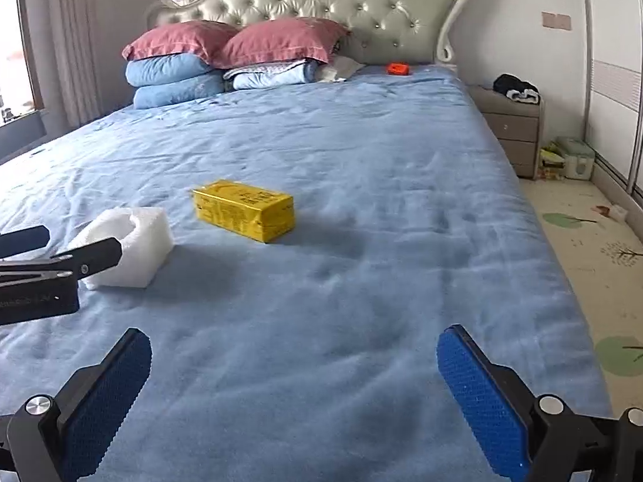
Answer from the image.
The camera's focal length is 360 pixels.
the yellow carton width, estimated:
2 inches
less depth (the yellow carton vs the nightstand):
the yellow carton
